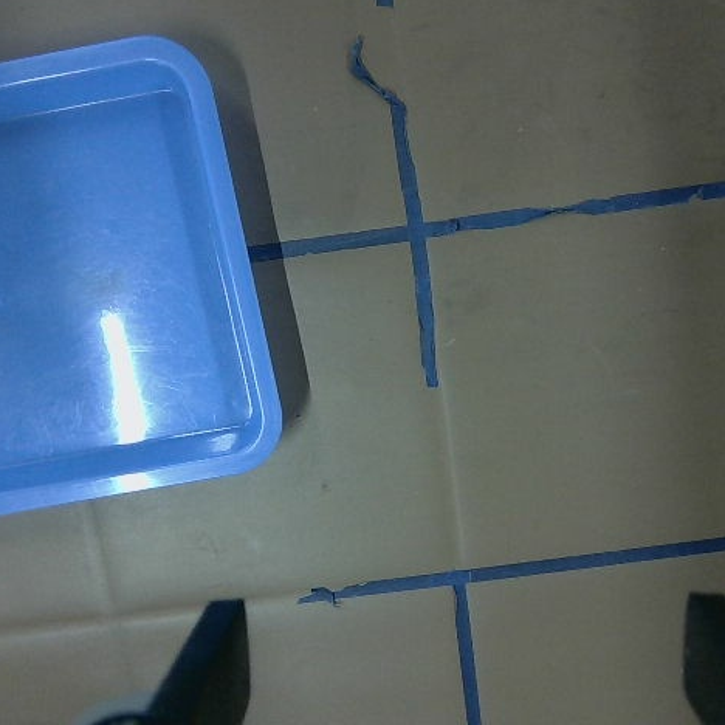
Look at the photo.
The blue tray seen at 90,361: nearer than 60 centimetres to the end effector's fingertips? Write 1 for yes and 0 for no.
1
